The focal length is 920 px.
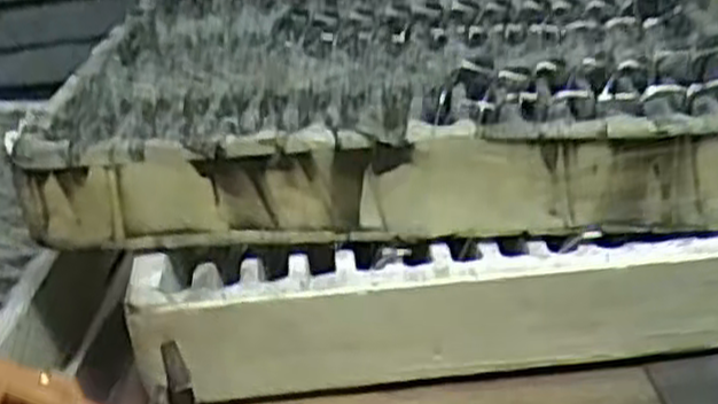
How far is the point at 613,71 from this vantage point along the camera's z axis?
78.7 cm

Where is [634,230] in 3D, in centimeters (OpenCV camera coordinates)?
(19.3, 2.0, 64.4)

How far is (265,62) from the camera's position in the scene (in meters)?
0.782

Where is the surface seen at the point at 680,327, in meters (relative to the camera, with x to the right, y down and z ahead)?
(0.229, 0.090, 0.655)

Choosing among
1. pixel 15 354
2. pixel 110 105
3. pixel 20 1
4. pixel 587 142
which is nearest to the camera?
pixel 587 142

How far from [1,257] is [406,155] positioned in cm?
42.9

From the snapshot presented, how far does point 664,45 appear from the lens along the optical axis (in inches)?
30.62

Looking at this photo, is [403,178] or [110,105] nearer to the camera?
[403,178]

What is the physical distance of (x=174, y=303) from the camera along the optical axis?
0.619 meters

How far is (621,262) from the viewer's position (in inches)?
25.04

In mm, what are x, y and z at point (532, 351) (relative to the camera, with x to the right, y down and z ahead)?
(124, 107, 657)

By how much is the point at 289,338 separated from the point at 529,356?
0.174 metres

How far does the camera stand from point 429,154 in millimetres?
622

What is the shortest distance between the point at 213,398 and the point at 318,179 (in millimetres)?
176

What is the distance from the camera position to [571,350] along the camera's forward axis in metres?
0.661

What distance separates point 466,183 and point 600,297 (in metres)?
0.123

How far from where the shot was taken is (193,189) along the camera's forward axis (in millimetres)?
641

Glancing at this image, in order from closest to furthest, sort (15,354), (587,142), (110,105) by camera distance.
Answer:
(587,142), (15,354), (110,105)

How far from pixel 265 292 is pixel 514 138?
7.76 inches

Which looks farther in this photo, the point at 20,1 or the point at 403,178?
the point at 20,1

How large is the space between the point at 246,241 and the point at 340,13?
1.172 feet

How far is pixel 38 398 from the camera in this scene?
0.584 meters

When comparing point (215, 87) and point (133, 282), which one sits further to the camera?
point (215, 87)
